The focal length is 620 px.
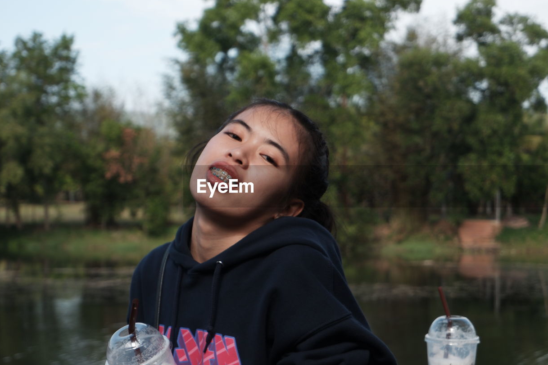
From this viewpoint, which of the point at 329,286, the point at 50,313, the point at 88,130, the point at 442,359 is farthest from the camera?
the point at 88,130

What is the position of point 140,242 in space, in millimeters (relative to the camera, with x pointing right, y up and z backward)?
(-4237, -1897, -19538)

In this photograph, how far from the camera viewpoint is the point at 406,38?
22.8m

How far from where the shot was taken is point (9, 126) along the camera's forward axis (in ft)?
62.3

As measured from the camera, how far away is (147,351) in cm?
110

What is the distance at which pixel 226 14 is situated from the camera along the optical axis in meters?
19.2

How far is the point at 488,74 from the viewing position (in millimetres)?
18031

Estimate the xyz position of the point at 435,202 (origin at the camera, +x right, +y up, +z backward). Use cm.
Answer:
(515, -65, -1970)

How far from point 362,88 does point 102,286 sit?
1045cm

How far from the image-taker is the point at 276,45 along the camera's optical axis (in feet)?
65.3

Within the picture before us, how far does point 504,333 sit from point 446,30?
16.8 m

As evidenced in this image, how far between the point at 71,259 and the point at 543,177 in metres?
13.6

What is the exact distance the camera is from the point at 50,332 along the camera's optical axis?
768 cm

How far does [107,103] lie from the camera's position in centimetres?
2544

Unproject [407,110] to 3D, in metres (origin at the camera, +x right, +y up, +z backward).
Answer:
(4.26, 2.30, -19.81)

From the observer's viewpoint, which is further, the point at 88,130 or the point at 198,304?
the point at 88,130

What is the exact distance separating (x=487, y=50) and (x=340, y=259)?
59.5 feet

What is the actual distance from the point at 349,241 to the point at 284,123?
51.2 ft

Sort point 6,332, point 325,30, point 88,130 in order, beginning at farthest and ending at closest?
1. point 88,130
2. point 325,30
3. point 6,332

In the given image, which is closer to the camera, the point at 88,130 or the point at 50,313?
the point at 50,313

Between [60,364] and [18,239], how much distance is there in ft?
51.3

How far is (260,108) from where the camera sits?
143 centimetres

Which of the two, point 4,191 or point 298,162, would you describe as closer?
point 298,162
